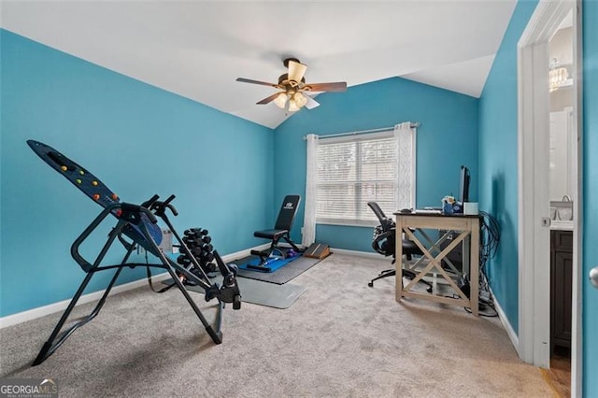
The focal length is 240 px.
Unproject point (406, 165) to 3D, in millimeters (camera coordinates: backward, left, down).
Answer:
(-3934, -1768, -543)

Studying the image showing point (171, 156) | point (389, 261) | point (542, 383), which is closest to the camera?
point (542, 383)

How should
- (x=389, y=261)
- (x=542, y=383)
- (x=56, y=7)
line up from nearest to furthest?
(x=542, y=383) < (x=56, y=7) < (x=389, y=261)

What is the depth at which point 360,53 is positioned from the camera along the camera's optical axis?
252 cm

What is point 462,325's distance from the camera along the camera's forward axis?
80.1 inches

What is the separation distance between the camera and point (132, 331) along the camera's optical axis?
195cm

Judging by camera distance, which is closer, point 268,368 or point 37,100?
point 268,368

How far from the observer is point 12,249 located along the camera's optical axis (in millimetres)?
2062

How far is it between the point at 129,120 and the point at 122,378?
2.63 meters

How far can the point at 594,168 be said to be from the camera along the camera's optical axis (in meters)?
0.83

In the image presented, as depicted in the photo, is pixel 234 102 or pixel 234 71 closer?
pixel 234 71

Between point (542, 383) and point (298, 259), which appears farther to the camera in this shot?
point (298, 259)

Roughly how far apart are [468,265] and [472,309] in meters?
0.64

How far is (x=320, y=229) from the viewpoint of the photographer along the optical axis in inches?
189

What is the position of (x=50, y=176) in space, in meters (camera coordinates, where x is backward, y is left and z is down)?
(-2.27, 2.34, -0.22)

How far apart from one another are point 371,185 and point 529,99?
283 centimetres

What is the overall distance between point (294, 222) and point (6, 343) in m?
3.91

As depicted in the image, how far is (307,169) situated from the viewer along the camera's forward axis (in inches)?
188

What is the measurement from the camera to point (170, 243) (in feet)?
10.3

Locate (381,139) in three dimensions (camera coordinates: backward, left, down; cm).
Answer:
(-423, -146, -105)

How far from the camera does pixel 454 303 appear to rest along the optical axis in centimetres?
224

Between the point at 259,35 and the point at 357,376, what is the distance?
2.76 metres

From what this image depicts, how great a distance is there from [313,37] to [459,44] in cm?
141
